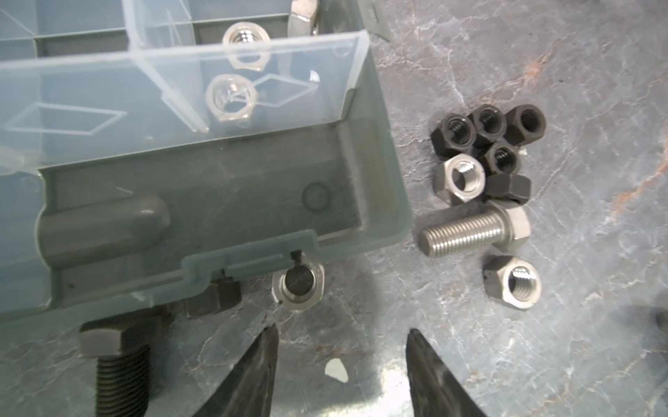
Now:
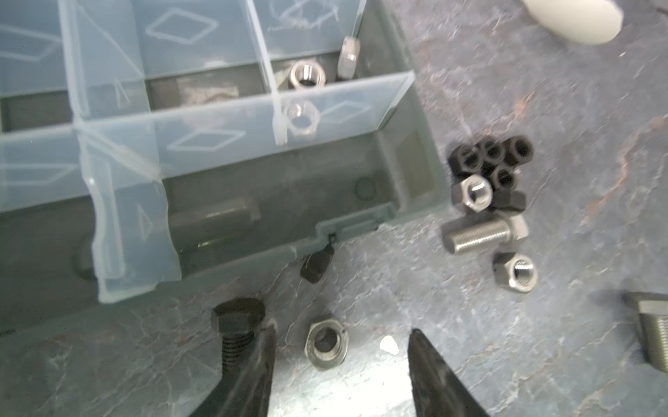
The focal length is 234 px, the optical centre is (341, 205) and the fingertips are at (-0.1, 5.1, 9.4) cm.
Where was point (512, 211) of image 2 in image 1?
[511, 201]
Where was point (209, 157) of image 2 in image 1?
[97, 143]
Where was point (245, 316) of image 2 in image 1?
[116, 334]
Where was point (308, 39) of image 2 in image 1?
out of view
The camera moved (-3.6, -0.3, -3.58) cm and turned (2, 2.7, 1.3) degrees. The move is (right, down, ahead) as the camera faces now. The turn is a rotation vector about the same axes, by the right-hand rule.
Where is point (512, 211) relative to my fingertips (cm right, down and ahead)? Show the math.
In image 1: (511, 201)
Lens distortion: small
With the camera's turn undone = (511, 201) rotated by (-2, -2.7, -1.3) degrees = (495, 206)
Parallax in x = 495 − 512 = -17 px
Pixels from centre = 495 − 341 = 154 px
Depth = (focal length × move right − pixels from centre × move ahead) ÷ parallax = (234 × (-3.6) − 154 × (-3.58)) ÷ (-17) = (-842.4 − (-551.32)) ÷ (-17) = -291.08 ÷ (-17) = 17.1 cm
Right of the camera = (x − centre x) × depth ÷ focal length = (512 − 341) × 17.1 ÷ 234 = 12.5 cm
Down from the camera = (y − centre y) × depth ÷ focal length = (211 − 205) × 17.1 ÷ 234 = 0.4 cm
From the fingertips = (right, down, depth) − fingertips = (12.5, 0.4, 17.1) − (-0.1, 5.1, 9.4) = (12.6, -4.7, 7.7) cm
Is that point where the fingertips would close? no
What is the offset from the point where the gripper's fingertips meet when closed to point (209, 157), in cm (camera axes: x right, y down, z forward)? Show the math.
In image 1: (97, 143)
Lens distortion: small
With the camera's turn undone = (97, 143) rotated by (-2, -2.7, -1.3) degrees = (74, 155)
Parallax in x = 74 − 209 = -135 px
Pixels from centre = 74 − 341 = -267 px
Depth = (focal length × move right − pixels from centre × move ahead) ÷ parallax = (234 × (-3.6) − (-267) × (-3.58)) ÷ (-135) = (-842.4 − 955.86) ÷ (-135) = -1798.26 ÷ (-135) = 13.3 cm
Right of the camera = (x − centre x) × depth ÷ focal length = (209 − 341) × 13.3 ÷ 234 = -7.5 cm
Down from the camera = (y − centre y) × depth ÷ focal length = (157 − 205) × 13.3 ÷ 234 = -2.7 cm
From the fingertips = (right, down, depth) − fingertips = (-7.5, -2.7, 13.3) − (-0.1, 5.1, 9.4) = (-7.4, -7.8, 3.9) cm
Is that point where the fingertips would close? no
